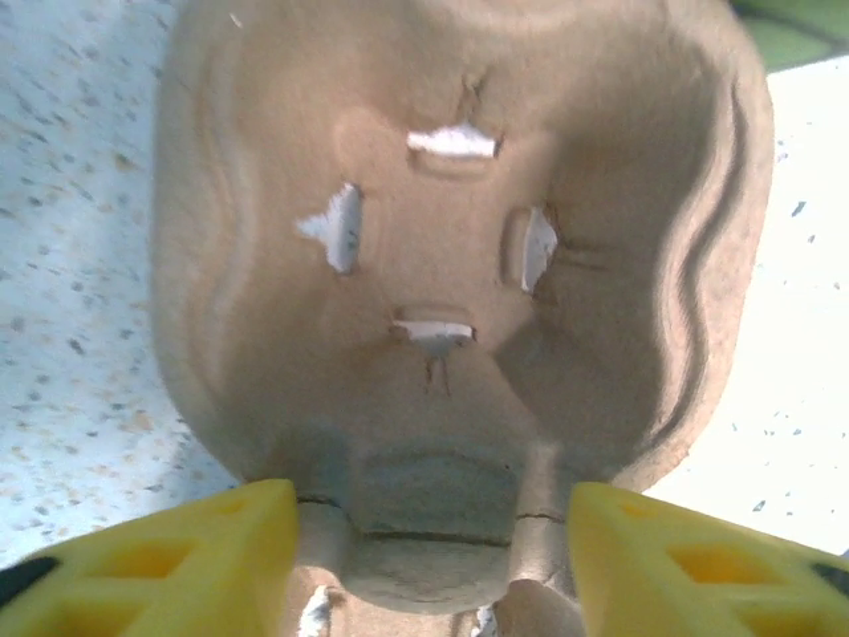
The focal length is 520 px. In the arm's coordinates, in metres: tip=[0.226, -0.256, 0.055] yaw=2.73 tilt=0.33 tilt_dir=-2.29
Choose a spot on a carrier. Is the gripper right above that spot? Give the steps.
Carrier: at (451, 252)
Going straight down, the gripper lands at: (431, 505)
Offset right in the picture: about 0.009 m
Offset up in the picture: about 0.044 m
Picture right, in the arm's axes = (cos(yaw), sin(yaw)) = (cos(2.73), sin(2.73)) = (-0.916, 0.400)
Picture up, in the arm's axes = (-sin(yaw), cos(yaw)) = (-0.400, -0.916)
Move = offset right * picture right + offset up * picture up = 0.009 * (-0.916, 0.400) + 0.044 * (-0.400, -0.916) = (-0.026, -0.037) m
Target = tip + move = (0.226, -0.256) + (-0.026, -0.037) = (0.200, -0.293) m
Distance to move = sqrt((-0.026)^2 + (-0.037)^2) = 0.045 m
Lined up (within 0.02 m)? 0.045 >= 0.02, so no
